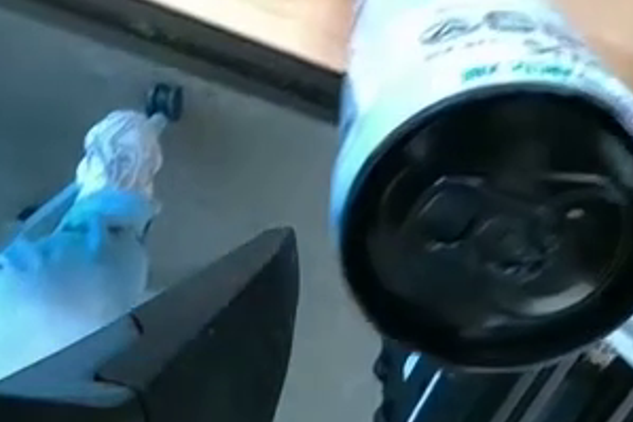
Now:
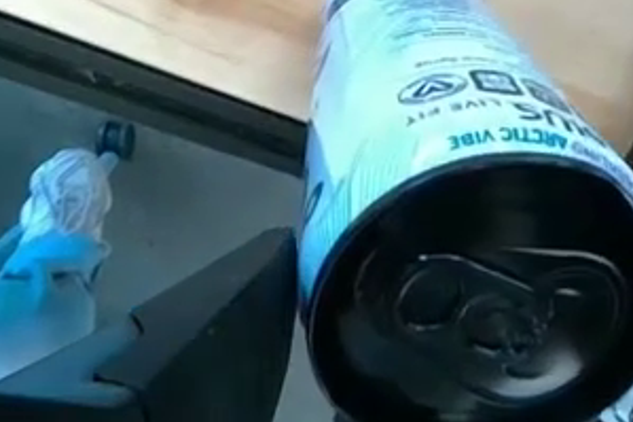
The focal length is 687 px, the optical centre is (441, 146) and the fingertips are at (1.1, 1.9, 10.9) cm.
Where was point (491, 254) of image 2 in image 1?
[504, 177]
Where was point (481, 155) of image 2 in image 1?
[489, 86]
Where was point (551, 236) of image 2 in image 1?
[559, 161]
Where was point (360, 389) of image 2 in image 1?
[391, 302]
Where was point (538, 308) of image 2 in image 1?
[551, 228]
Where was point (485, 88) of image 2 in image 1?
[499, 26]
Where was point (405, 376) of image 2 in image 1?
[430, 291]
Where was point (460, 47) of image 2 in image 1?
out of view
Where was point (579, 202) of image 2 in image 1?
[583, 129]
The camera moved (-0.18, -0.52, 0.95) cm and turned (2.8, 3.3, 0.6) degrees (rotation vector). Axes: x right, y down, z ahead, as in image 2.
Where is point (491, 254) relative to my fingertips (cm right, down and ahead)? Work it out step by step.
In image 1: (504, 177)
Lens distortion: small
Corrected for the turn = (504, 177) rotated by (-2.8, -3.3, -0.6) degrees = (465, 210)
Parallax in y = 210 - 254 = -44 px
Pixels from centre = 210 - 146 = 64 px
Depth = (focal length * move down - pixels from centre * move ahead) / parallax = (687 * (-0.52) - 64 * 0.95) / (-44) = (-357.24 - 60.8) / (-44) = -418.04 / (-44) = 9.5 cm
Right of the camera = (x - centre x) * depth / focal length = (491 - 441) * 9.5 / 687 = 0.7 cm
Down from the camera = (y - centre y) * depth / focal length = (254 - 146) * 9.5 / 687 = 1.5 cm
From the fingertips = (right, down, depth) - fingertips = (0.7, 1.5, 9.5) - (1.1, 1.9, 10.9) = (-0.4, -0.4, -1.4) cm
Between the fingers? yes
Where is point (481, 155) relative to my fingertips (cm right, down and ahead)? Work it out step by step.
In image 1: (489, 86)
Lens distortion: small
Corrected for the turn = (489, 86) rotated by (-2.8, -3.3, -0.6) degrees = (449, 120)
Parallax in y = 120 - 155 = -35 px
Pixels from centre = 120 - 146 = -26 px
Depth = (focal length * move down - pixels from centre * move ahead) / parallax = (687 * (-0.52) - (-26) * 0.95) / (-35) = (-357.24 - (-24.7)) / (-35) = -332.54 / (-35) = 9.5 cm
Right of the camera = (x - centre x) * depth / focal length = (481 - 441) * 9.5 / 687 = 0.6 cm
Down from the camera = (y - centre y) * depth / focal length = (155 - 146) * 9.5 / 687 = 0.1 cm
From the fingertips = (right, down, depth) - fingertips = (0.6, 0.1, 9.5) - (1.1, 1.9, 10.9) = (-0.5, -1.8, -1.4) cm
Between the fingers? no
